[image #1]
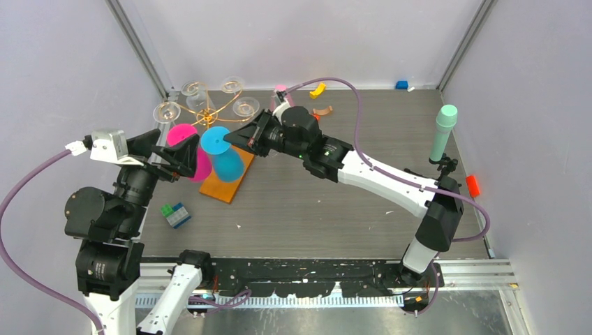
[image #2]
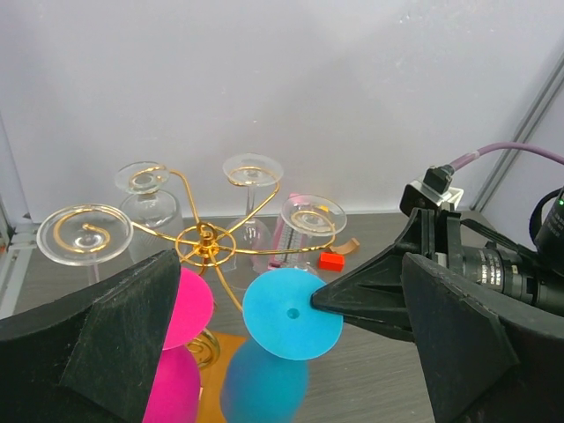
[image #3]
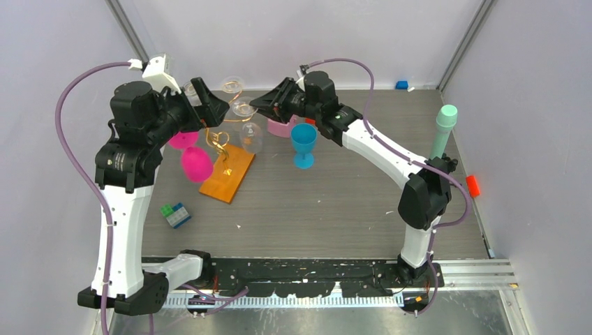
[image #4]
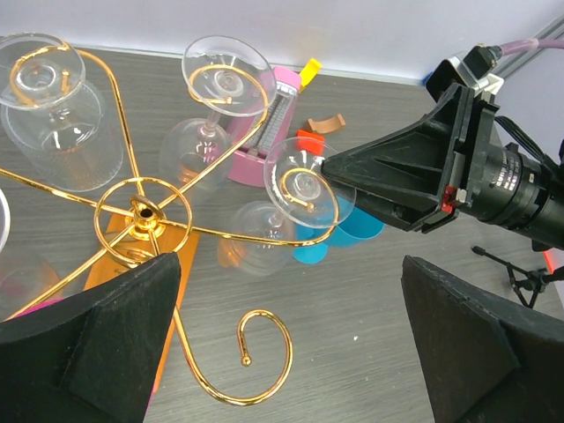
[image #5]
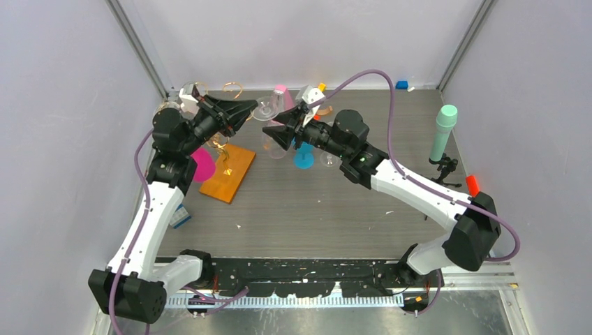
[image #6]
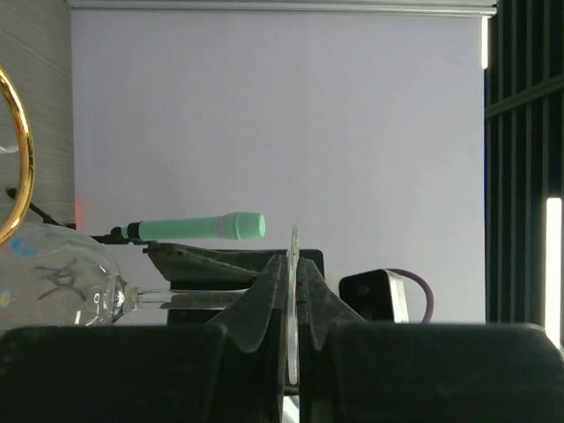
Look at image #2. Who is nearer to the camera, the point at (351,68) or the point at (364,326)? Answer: The point at (364,326)
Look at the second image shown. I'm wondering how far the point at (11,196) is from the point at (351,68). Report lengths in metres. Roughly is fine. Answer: 0.70 metres
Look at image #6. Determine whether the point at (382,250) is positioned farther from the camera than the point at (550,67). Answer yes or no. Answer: No
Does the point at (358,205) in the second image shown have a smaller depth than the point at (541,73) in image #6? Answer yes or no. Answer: Yes
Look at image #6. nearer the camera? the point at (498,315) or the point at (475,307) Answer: The point at (475,307)
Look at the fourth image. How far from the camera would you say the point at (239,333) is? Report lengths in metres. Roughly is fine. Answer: 0.52 metres
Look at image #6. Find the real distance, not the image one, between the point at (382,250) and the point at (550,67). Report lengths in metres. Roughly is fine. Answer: 1.94 metres
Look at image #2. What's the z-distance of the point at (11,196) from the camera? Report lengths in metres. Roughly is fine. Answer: 0.75 metres
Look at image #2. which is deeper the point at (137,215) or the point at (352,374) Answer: The point at (352,374)
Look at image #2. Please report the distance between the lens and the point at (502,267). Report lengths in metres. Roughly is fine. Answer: 0.27 metres
